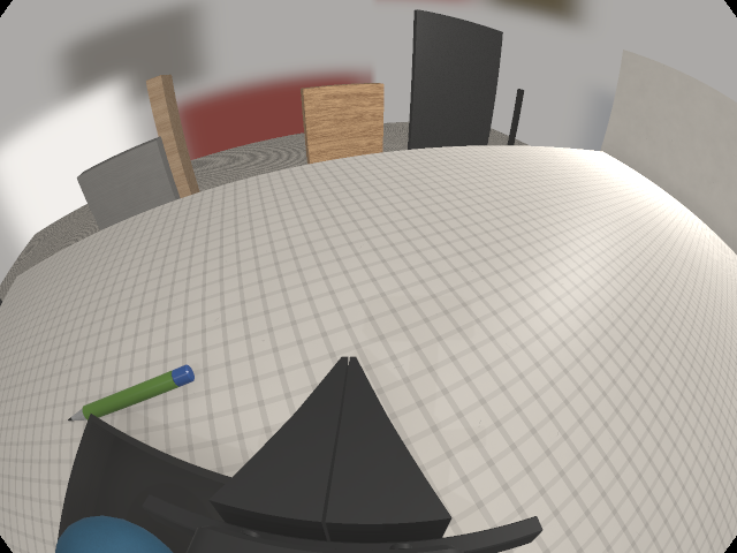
Please estimate how far the marker at 137,393 lies from the surface at 435,180. Report lengths in centimetres. Leave out the unit.
39.1
checking depth order, the marker at 137,393 or the surface at 483,50 nearer the camera?
marker at 137,393
In this picture, how far from the camera is the surface at 435,180 in centimetres? Leave out the unit.
35.7
